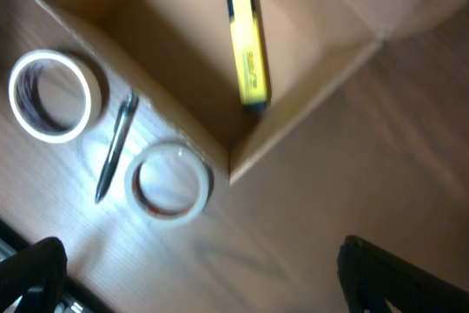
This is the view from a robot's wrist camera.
**Trimming one side off the image so that the white tape roll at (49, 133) is cut out, which side goes, the left or right?
A) left
B) right**
A

**If you were aiming the camera, would you swing it right or left to put the white tape roll dead centre?
A) right
B) left**
B

